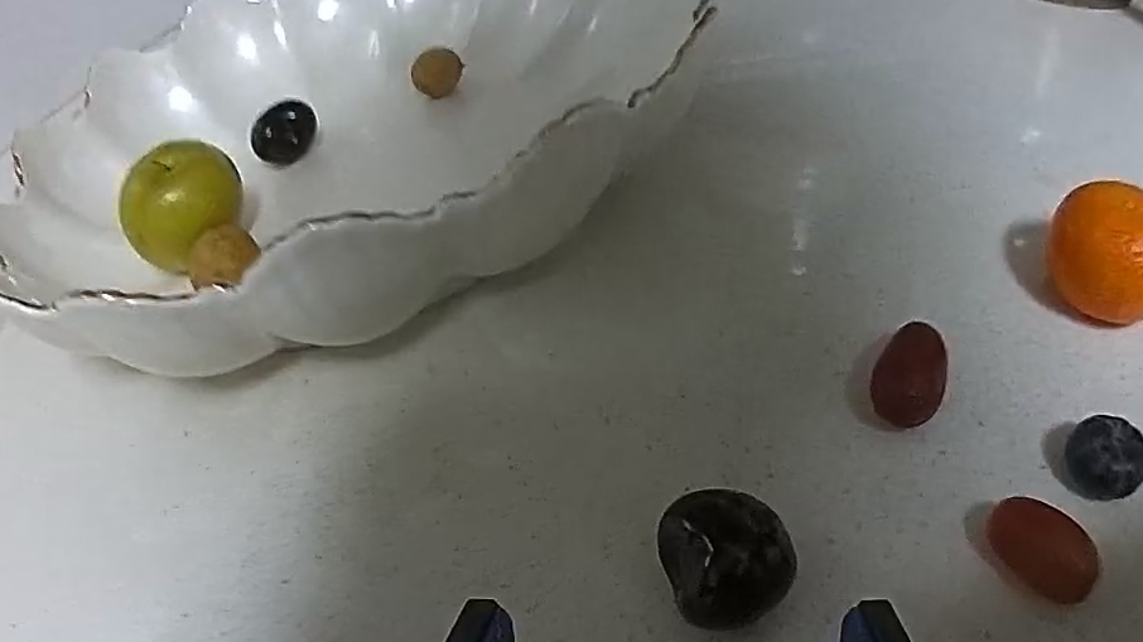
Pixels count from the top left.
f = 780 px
Find the distance between the scalloped white bowl at (485,244) and the camera. Round it. Don't use digits.
nineteen centimetres
I'd like the distance from the camera to the dark wrinkled fruit at (727,559). Round it. Don't use digits.
fifteen centimetres
So how far is the green fruit at (178,199) from the white countertop at (182,571)? Round it. Don't use digits.
thirteen centimetres
